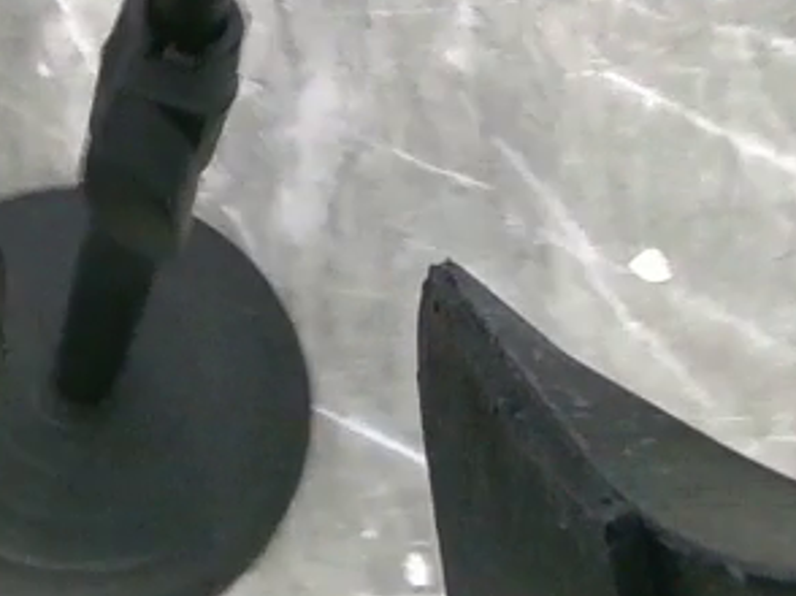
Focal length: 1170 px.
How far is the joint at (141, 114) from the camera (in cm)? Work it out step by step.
Real size ≈ 2.0 cm
Edges: (95, 98), (215, 140)
Size in the image = √((215 - 95)² + (140 - 98)²) = 127 px
Distance from the camera = focal length × real size / size in the image = 1170 × 2.0 / 127 = 18.4 cm
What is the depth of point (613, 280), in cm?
32.9
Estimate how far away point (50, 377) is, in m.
0.292
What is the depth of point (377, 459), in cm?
31.2
